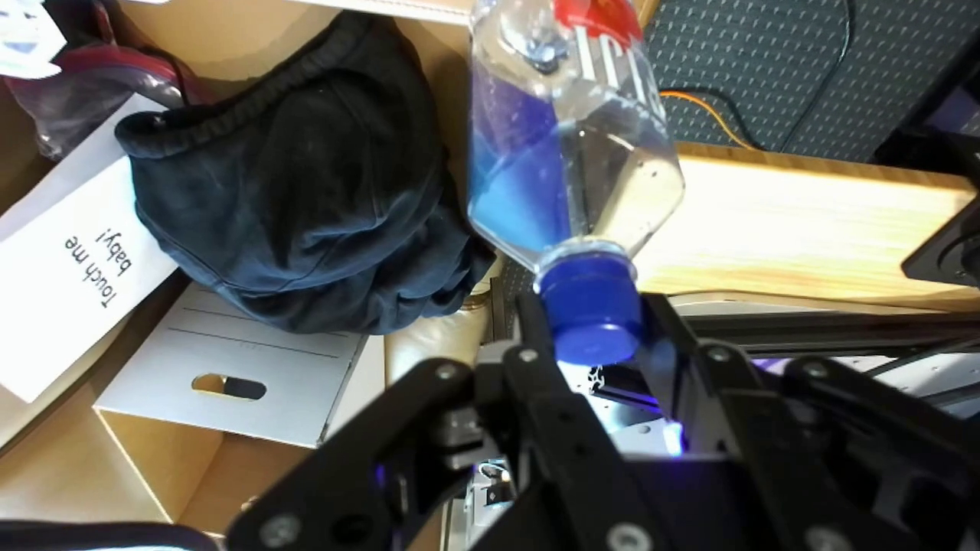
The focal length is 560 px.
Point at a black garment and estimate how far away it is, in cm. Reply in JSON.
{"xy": [305, 184], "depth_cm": 56.0}
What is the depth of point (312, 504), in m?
0.084
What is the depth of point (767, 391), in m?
0.106
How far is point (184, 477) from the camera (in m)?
1.021
